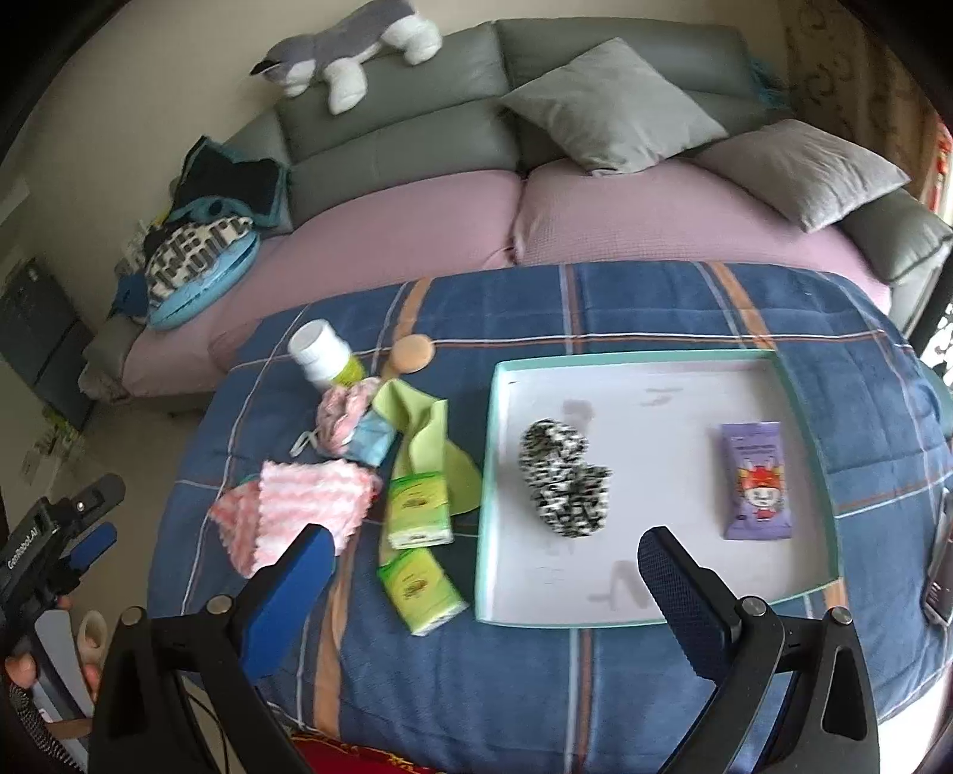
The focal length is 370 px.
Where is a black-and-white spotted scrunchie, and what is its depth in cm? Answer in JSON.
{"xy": [563, 481], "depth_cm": 27.0}
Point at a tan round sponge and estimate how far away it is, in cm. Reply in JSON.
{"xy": [410, 350], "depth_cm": 40.6}
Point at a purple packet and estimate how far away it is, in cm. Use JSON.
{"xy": [757, 478], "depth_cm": 23.2}
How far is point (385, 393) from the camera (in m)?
0.35
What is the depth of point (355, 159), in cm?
83.7
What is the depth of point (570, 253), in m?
0.50
